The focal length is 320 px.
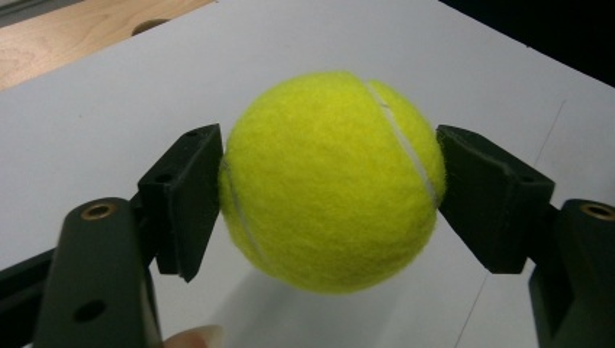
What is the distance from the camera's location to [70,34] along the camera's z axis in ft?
0.89

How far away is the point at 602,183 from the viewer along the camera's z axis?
0.767 ft

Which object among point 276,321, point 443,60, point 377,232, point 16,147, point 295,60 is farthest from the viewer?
point 443,60

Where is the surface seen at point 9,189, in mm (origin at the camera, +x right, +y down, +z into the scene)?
(-159, 8, 166)

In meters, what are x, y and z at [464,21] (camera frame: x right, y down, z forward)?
(0.172, -0.167, 0.341)

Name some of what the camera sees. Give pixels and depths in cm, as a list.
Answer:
- fuzzy yellow tennis ball (332, 179): 7.7 cm

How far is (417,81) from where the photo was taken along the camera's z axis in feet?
0.88

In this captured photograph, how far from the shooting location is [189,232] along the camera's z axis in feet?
0.26

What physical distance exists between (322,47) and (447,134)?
19.9 centimetres

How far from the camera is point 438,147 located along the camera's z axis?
9.4 cm

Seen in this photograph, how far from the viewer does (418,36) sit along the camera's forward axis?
307mm

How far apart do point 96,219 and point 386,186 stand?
68 millimetres

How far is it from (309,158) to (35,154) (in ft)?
0.61

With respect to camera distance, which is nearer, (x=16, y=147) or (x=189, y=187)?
(x=189, y=187)

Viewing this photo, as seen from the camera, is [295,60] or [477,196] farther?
[295,60]

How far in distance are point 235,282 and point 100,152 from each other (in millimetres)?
113

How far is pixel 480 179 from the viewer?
86 millimetres

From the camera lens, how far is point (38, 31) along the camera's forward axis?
0.27 metres
